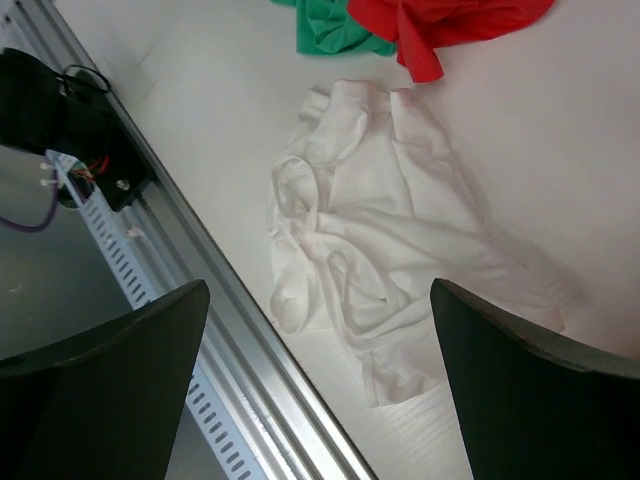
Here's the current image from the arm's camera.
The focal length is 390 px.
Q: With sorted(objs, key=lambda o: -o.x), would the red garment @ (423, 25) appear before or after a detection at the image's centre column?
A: before
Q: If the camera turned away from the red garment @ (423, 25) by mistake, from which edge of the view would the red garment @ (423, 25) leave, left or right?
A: right
